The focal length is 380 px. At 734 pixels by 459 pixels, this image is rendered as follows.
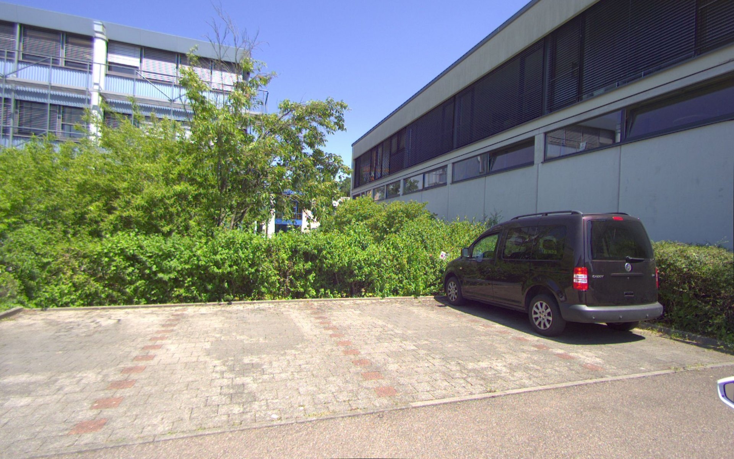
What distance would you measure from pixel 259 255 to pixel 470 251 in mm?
4419

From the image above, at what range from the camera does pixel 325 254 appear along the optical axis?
832cm

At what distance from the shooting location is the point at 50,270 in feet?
23.5

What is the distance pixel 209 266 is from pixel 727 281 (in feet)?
28.4

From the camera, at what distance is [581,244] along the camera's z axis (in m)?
5.29

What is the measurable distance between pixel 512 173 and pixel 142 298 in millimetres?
11948

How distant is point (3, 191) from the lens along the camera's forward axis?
306 inches

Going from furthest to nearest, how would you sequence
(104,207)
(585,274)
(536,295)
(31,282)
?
(104,207), (31,282), (536,295), (585,274)

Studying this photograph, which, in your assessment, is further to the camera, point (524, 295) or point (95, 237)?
point (95, 237)

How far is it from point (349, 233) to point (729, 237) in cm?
778

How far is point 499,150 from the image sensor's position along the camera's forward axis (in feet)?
49.9

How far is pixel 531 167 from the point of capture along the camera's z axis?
12722mm

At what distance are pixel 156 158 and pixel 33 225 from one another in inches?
116

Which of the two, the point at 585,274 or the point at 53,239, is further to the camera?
the point at 53,239

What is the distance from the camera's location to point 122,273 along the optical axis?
724cm

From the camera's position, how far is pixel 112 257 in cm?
711

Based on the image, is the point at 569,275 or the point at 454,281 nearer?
the point at 569,275

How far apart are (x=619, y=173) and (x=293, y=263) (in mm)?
8549

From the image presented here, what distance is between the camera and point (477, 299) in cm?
848

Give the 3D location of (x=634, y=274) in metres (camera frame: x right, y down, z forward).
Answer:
(3.82, 0.58, 5.44)

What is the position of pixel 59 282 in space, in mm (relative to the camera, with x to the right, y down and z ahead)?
(-5615, 870, 6817)

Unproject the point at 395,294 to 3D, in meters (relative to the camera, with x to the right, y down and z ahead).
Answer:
(0.58, 1.39, 8.72)

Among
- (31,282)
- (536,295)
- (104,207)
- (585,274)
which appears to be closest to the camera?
(585,274)
